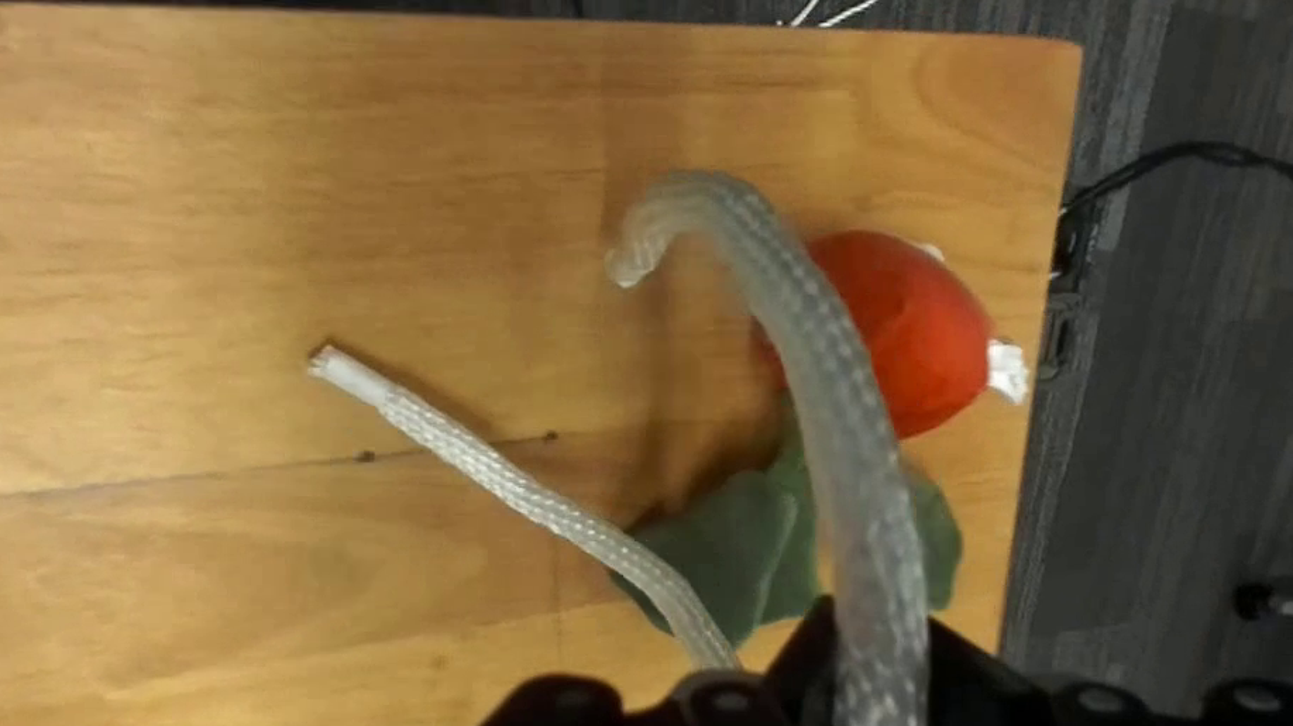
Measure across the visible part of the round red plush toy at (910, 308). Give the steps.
Actual size: about 7.4 cm
Edges: (873, 231), (960, 412)
Size in pixels = sqrt((960 - 873)^2 + (412 - 231)^2) = 201 px
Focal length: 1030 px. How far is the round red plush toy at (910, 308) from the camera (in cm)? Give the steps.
Distance = focal length * actual size / size in pixels = 1030 * 7.4 / 201 = 37.9 cm
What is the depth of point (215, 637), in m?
0.38
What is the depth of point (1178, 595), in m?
2.12
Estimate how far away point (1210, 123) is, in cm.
173.9
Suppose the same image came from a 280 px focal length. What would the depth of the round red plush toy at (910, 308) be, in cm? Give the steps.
Distance = focal length * actual size / size in pixels = 280 * 7.4 / 201 = 10.3 cm
